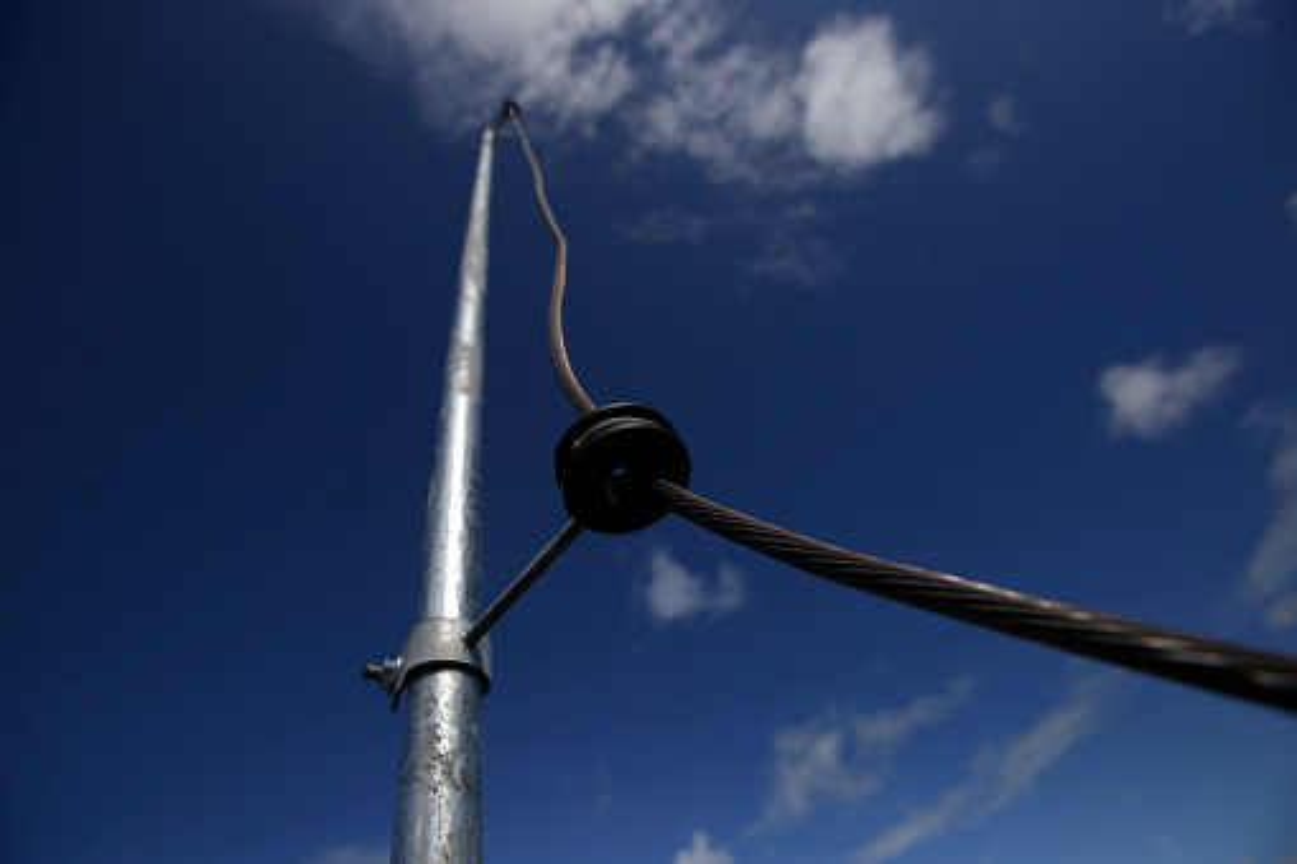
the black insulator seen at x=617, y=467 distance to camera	28 cm
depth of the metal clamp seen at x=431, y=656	31 cm
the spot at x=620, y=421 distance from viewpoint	28 cm
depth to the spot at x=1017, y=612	17 cm
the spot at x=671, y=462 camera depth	28 cm
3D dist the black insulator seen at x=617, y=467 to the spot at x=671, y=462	2 cm
